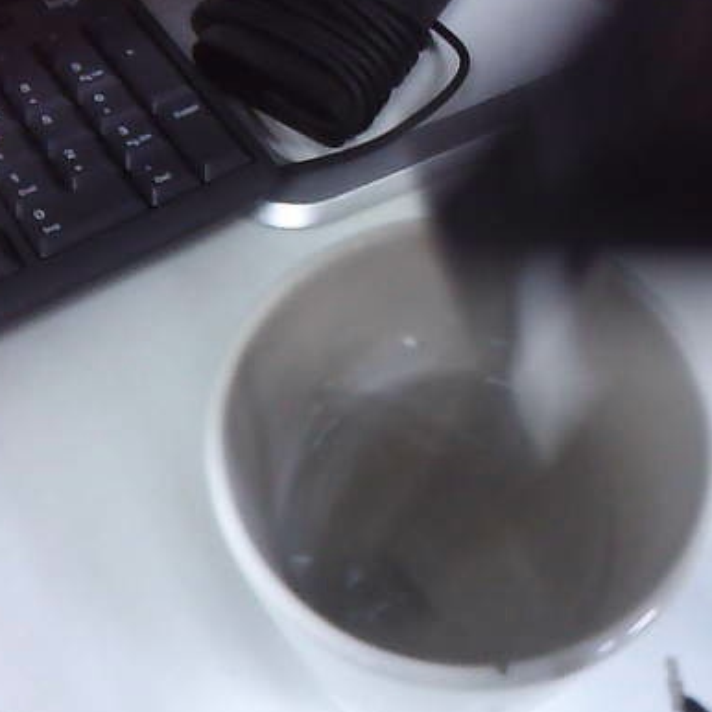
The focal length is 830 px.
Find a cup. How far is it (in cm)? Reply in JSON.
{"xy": [373, 318], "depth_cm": 16.5}
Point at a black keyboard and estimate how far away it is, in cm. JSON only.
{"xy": [30, 146], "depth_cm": 28.6}
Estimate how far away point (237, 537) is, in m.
0.125
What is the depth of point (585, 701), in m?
0.233
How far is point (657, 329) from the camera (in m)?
0.140
